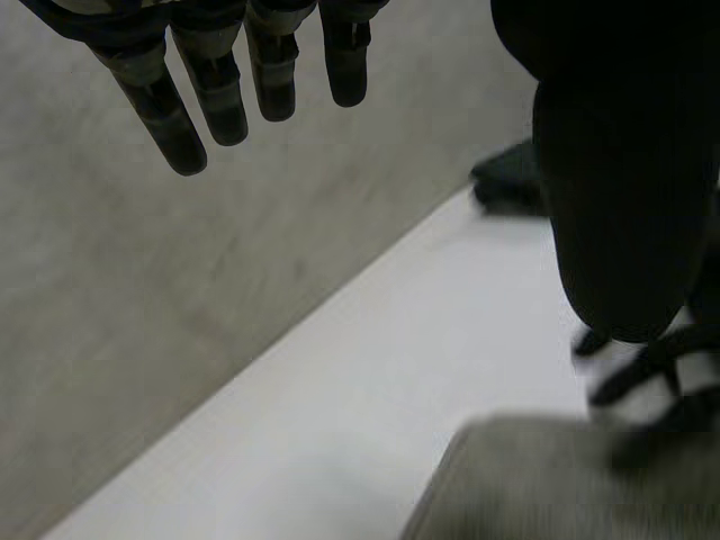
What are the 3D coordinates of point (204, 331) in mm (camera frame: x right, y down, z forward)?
(-235, 86, 660)

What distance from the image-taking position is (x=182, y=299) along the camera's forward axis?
64.2 centimetres

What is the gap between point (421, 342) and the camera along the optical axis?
48.9cm

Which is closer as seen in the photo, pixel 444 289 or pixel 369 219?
pixel 444 289

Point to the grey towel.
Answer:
(563, 485)

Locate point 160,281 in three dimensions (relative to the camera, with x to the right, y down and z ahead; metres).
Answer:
(-0.285, 0.011, 0.624)

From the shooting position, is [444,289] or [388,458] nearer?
[388,458]

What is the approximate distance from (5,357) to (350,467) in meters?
0.446

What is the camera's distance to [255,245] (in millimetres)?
710

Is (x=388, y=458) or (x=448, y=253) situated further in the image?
(x=448, y=253)

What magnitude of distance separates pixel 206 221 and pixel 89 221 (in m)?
0.153

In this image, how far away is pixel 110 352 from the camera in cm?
58.7

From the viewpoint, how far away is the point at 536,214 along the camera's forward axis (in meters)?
0.634

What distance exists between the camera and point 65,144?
562 millimetres

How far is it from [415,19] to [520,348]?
2.637ft

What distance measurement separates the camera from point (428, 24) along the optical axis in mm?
946

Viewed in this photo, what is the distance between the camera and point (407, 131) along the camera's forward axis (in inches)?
35.61

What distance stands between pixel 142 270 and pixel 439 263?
0.424 metres
